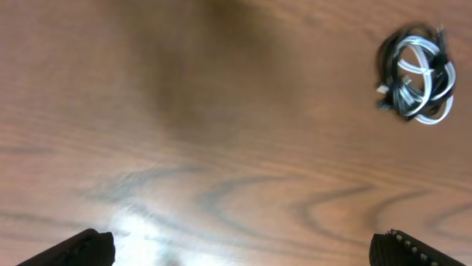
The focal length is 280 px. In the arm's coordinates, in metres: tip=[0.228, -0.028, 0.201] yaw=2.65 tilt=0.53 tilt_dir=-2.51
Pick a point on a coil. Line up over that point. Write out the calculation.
Coil: pixel (414, 73)
Going straight down, the gripper lands at: (193, 182)
Offset right in the picture ~ 0.281 m
Offset up in the picture ~ 0.136 m
Picture right, in the arm's axes = (cos(yaw), sin(yaw)) = (cos(2.65), sin(2.65)) = (-0.882, 0.472)
Picture up, in the arm's axes = (-sin(yaw), cos(yaw)) = (-0.472, -0.882)
Move = offset right * picture right + offset up * picture up = 0.281 * (-0.882, 0.472) + 0.136 * (-0.472, -0.882) = (-0.312, 0.013) m
New position = tip + move = (0.228, -0.028) + (-0.312, 0.013) = (-0.084, -0.015) m
Distance to move = sqrt((-0.312)**2 + 0.013**2) = 0.312 m
Already lined up (within 0.02 m)? 0.312 >= 0.02, so no
